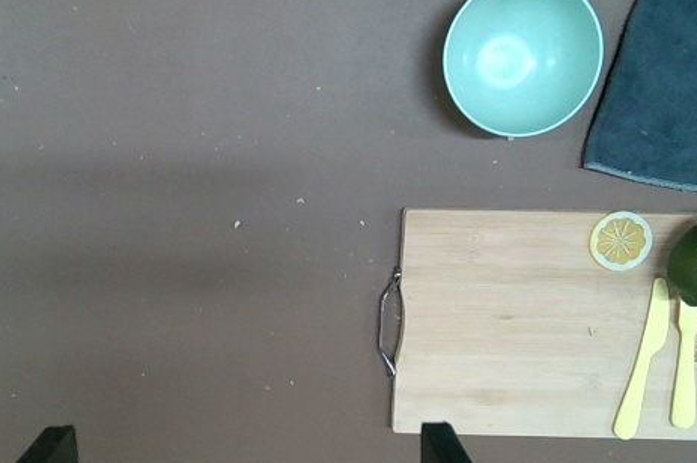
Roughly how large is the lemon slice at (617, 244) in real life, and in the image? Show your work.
True span ≈ 5.8 cm
Endpoints: (599, 263), (643, 218)
Span in pixels = √((643 - 599)² + (263 - 218)²) = 63 px
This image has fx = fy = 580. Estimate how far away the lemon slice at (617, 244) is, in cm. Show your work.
Distance from the camera = focal length × true span / span in pixels = 580 × 5.8 / 63 = 53.4 cm
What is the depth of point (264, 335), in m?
0.60
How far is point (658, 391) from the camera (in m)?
0.59
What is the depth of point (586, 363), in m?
0.58
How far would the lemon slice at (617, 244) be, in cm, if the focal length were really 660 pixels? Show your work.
Distance from the camera = focal length × true span / span in pixels = 660 × 5.8 / 63 = 60.8 cm
